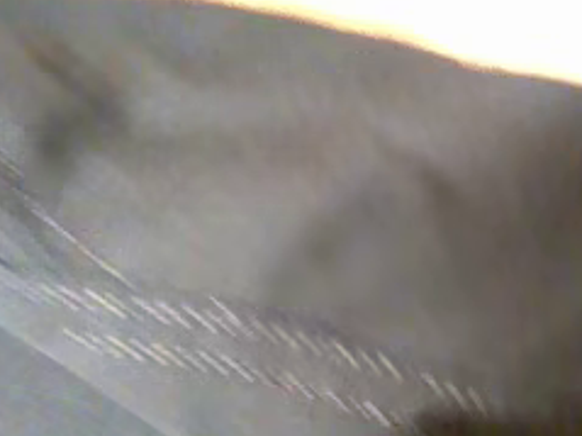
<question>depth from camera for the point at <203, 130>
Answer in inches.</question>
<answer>~6.3 in</answer>
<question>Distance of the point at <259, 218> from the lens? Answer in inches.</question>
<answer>~5.8 in</answer>
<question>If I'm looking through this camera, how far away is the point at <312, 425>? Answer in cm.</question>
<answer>~13.6 cm</answer>
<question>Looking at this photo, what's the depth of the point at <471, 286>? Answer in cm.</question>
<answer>~13.0 cm</answer>
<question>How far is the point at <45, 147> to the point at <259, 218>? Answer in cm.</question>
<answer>~5.3 cm</answer>
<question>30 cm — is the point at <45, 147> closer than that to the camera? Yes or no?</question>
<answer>yes</answer>
